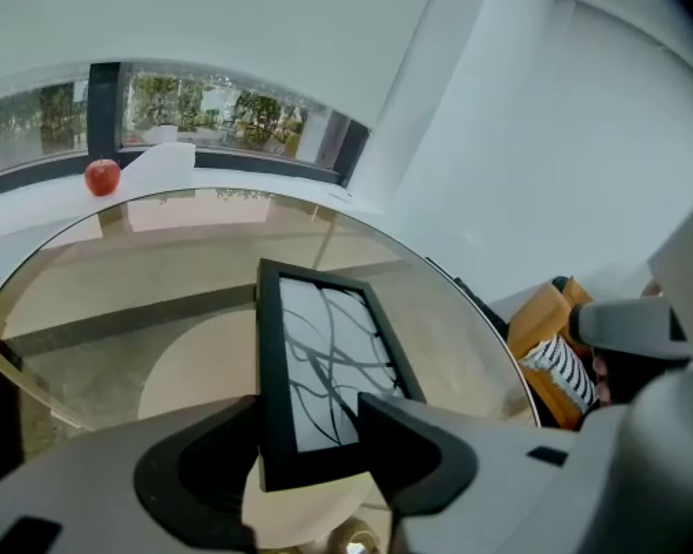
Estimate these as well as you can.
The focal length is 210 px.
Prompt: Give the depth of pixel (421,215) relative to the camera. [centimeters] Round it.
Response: 109

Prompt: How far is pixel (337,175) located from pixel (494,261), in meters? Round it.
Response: 1.28

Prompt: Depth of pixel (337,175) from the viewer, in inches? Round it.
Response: 36

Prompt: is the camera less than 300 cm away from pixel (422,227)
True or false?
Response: True

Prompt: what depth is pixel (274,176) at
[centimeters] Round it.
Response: 69

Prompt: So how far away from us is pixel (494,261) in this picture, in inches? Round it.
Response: 56

